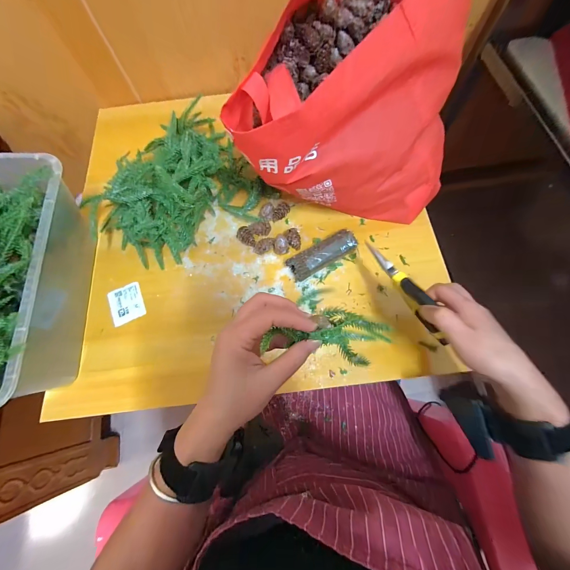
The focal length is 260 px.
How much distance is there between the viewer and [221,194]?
0.47 metres

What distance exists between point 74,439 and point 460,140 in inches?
46.63

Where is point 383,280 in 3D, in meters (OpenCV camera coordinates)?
(0.149, -0.007, 0.402)

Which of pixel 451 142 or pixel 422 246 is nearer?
pixel 422 246

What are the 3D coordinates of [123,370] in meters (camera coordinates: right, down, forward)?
(-0.228, 0.120, 0.373)

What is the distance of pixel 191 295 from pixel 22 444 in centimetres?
51.6

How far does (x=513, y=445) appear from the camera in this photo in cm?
26.1

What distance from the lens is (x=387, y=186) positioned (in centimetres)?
37.9

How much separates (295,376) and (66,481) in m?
0.66

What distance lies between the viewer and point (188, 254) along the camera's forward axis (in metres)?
0.43

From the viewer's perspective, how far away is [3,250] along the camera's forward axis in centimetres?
27.4

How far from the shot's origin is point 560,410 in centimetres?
22.9

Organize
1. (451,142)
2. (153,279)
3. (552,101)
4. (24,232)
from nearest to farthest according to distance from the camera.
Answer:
1. (24,232)
2. (153,279)
3. (552,101)
4. (451,142)

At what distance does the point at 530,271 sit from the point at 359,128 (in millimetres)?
464

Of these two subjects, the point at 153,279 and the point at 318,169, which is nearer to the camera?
the point at 318,169

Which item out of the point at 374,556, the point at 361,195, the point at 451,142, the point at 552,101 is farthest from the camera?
the point at 451,142

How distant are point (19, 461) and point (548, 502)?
2.761ft

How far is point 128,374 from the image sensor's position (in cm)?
37.0

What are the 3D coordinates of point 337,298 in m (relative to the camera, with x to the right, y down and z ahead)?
(0.079, 0.020, 0.398)

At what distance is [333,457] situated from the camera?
0.37 meters

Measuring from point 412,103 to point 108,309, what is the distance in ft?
1.68

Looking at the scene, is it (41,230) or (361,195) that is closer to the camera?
(41,230)
